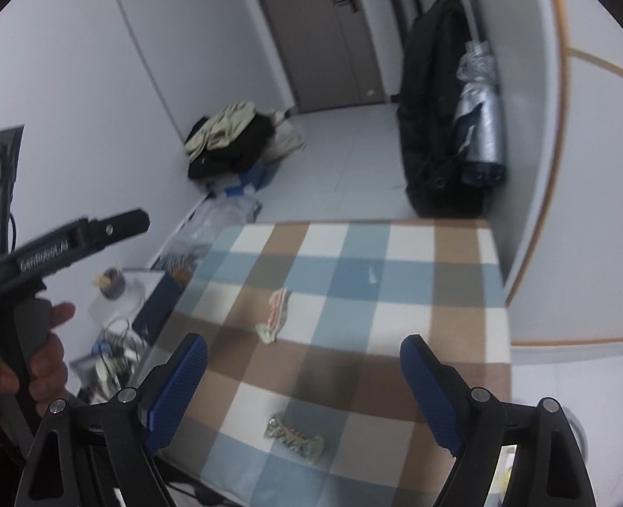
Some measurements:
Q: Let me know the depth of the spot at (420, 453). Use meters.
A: 0.177
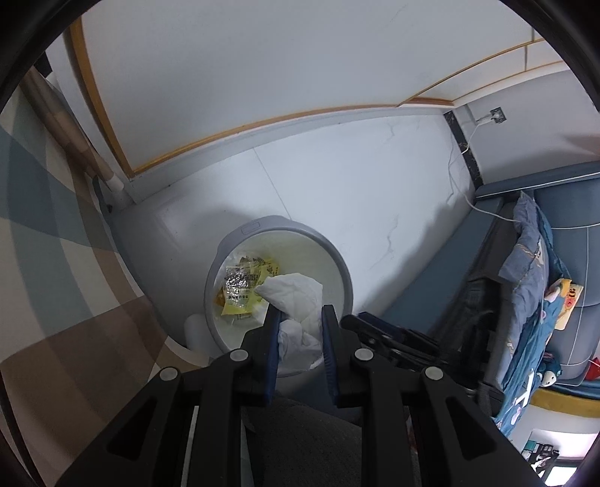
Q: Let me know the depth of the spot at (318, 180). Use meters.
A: 0.593
